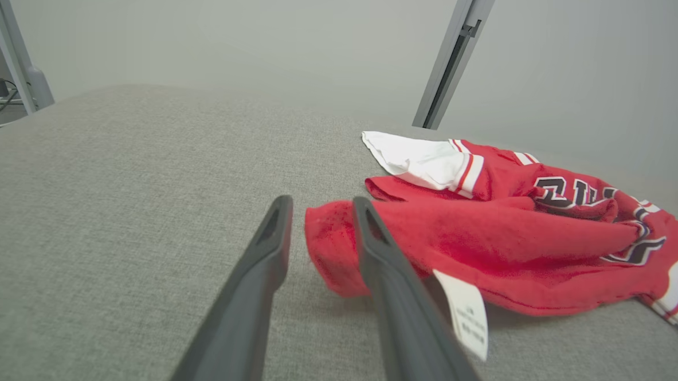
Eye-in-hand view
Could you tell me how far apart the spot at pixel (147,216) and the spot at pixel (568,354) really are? 11.3 in
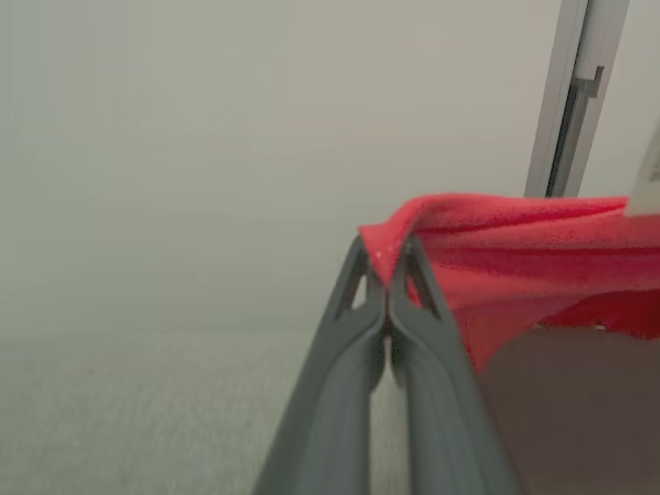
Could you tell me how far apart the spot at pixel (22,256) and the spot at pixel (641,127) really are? 28.3 in
